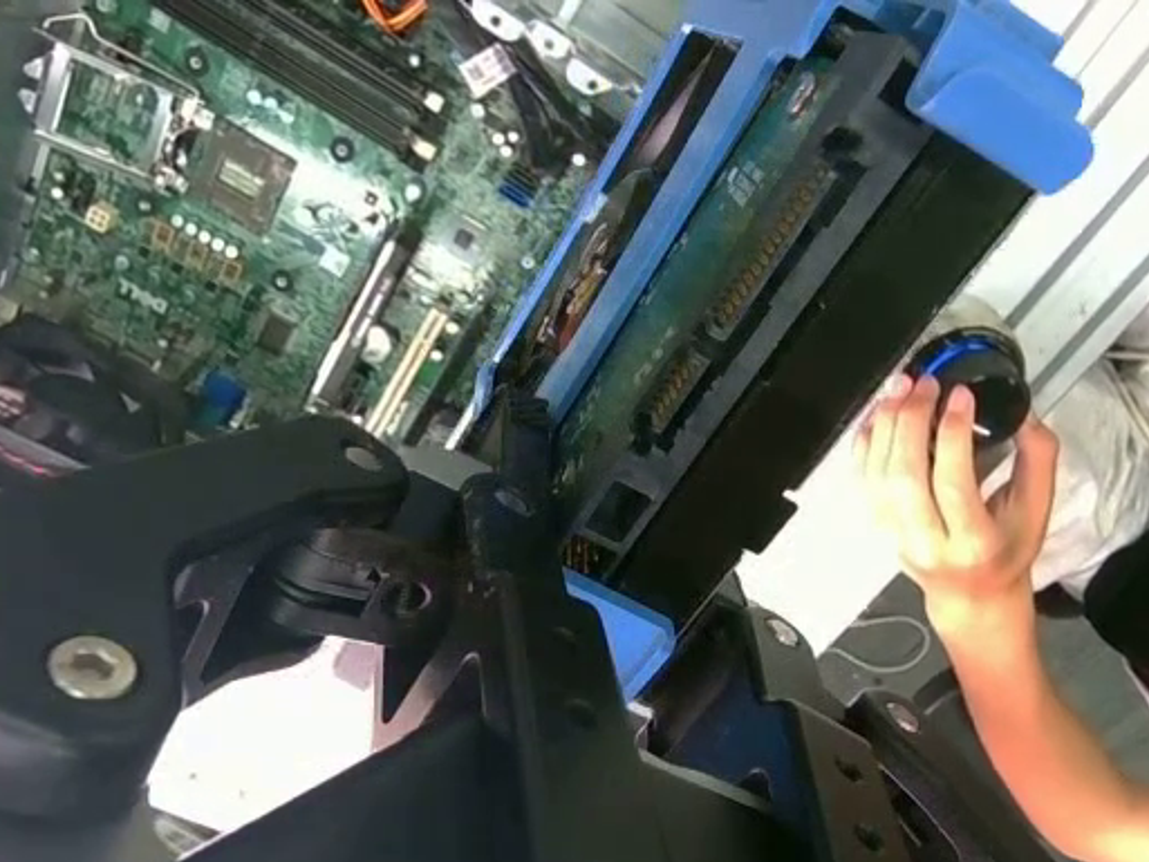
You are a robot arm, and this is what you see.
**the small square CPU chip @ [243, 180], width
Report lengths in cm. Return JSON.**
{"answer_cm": 4}

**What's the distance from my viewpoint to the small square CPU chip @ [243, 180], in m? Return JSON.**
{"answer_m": 0.43}

